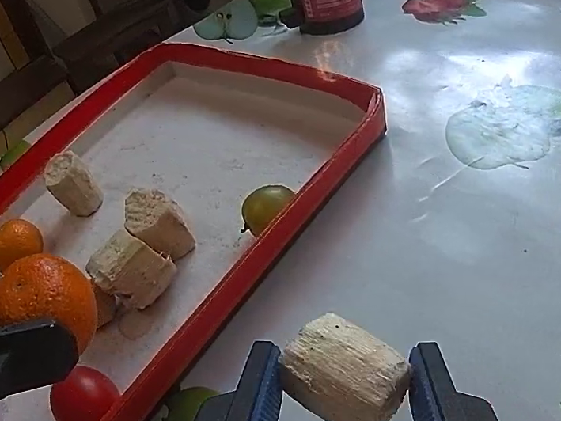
**Measuring how far the orange at (x=41, y=284) is from the rough beige chunk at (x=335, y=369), with the tape's end hooked on the orange at (x=41, y=284), which way does the tape run across the photo: right or left?**
Right.

**Hauling the rough beige chunk over to the orange at (x=41, y=284), which side of the rough beige chunk is the trailing side, left or right?**
Right.

